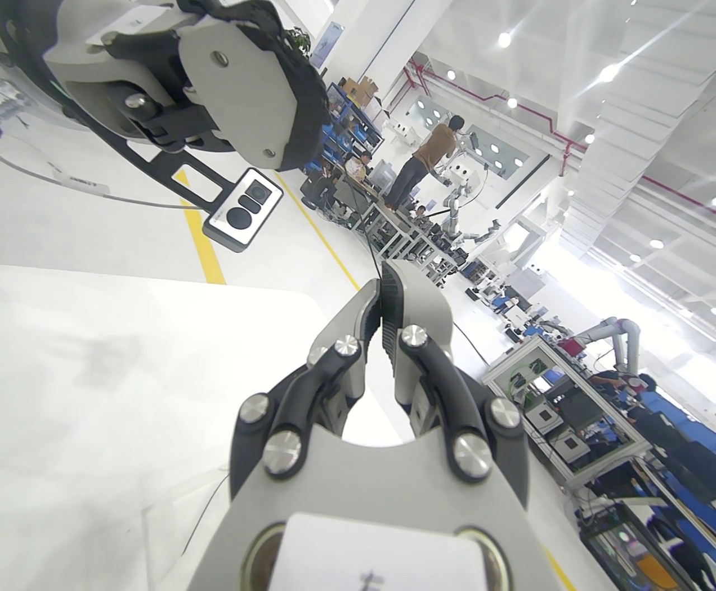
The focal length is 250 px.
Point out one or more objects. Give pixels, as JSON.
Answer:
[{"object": "zip tie", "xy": [368, 245]}]

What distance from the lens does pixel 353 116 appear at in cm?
433.3

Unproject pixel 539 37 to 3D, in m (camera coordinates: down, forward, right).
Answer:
(-3.715, 3.882, 2.486)

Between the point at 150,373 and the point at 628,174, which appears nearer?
the point at 150,373

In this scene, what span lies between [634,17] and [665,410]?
166.82 inches

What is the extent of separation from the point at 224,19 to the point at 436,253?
4111mm

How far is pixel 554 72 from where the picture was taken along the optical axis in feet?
13.50

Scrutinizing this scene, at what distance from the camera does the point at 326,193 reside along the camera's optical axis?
379.4cm

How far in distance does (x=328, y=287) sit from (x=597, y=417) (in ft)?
9.93

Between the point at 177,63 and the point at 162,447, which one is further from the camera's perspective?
the point at 162,447

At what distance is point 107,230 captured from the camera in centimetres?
117.3

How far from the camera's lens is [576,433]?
2.53 meters

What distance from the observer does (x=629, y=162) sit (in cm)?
382.0

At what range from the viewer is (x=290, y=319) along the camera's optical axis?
1.829 feet

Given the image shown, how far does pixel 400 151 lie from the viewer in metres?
6.07

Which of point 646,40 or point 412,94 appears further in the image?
point 412,94

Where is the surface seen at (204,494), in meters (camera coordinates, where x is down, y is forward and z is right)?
(0.227, 0.261, -0.183)

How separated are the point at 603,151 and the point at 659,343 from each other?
3.84m
